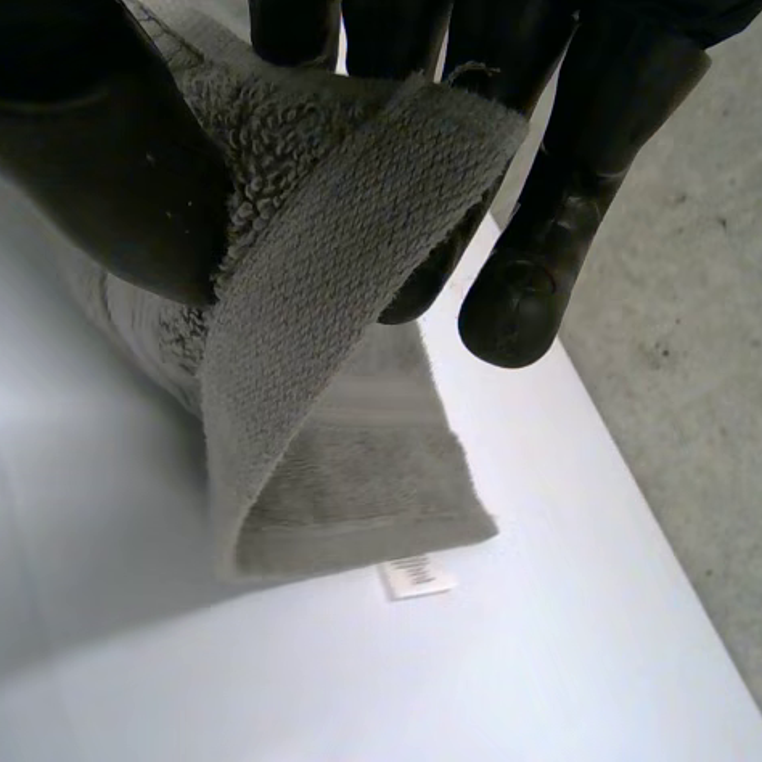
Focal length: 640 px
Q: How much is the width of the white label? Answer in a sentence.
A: The estimated width of the white label is 2.1 centimetres.
